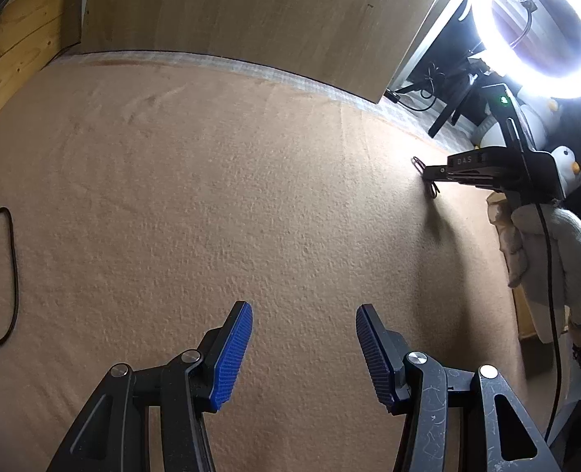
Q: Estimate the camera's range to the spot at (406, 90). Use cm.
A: about 41.2cm
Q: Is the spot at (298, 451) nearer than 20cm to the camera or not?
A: yes
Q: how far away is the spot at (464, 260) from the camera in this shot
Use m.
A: about 0.246m
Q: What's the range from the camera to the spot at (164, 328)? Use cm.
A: about 13.5cm
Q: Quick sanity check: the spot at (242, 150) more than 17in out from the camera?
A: no
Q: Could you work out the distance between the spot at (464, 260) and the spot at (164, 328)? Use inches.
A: about 11.9in
